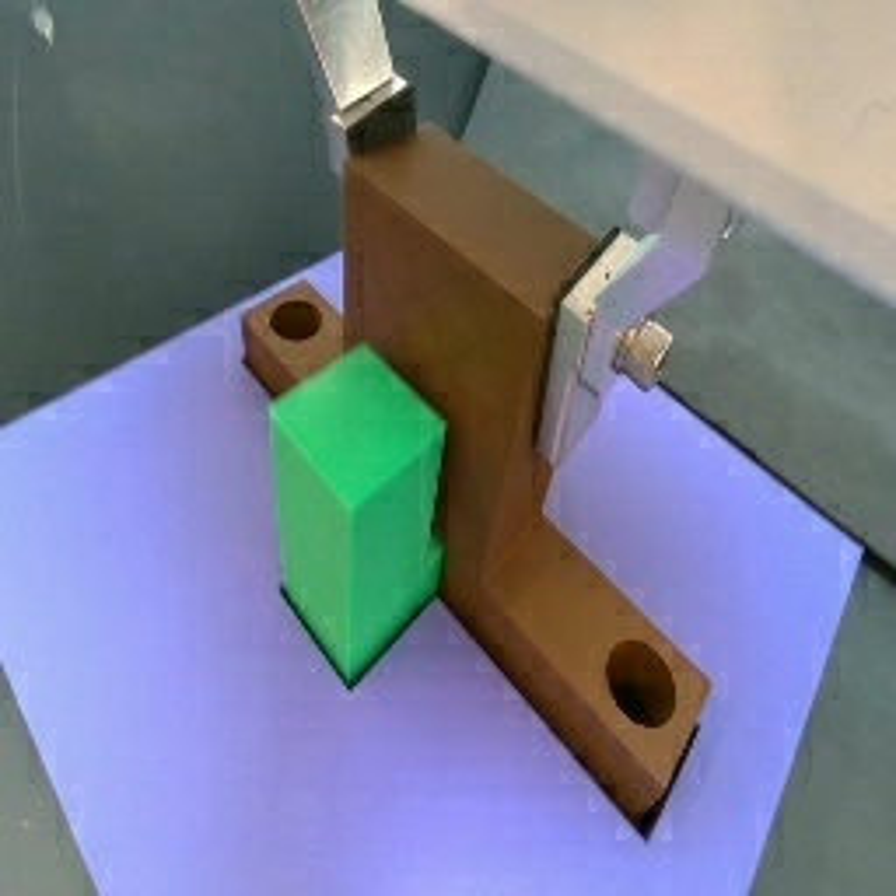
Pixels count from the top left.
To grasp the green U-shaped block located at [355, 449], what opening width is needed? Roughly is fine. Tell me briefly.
About 40 mm.
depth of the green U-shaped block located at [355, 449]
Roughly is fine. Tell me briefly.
Maybe 121 mm.
